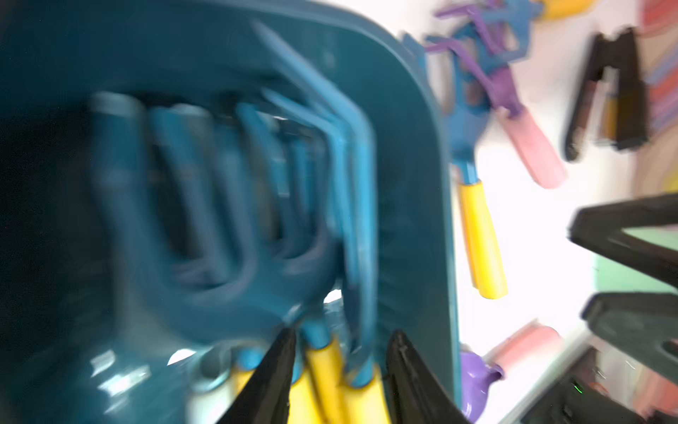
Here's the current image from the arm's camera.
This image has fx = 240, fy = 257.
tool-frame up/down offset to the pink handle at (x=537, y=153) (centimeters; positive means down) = -2.8
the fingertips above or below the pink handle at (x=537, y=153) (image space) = below
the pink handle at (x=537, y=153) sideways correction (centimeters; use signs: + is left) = -19.5
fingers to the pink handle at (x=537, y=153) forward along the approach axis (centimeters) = 16.9
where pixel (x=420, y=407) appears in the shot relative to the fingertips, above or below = below
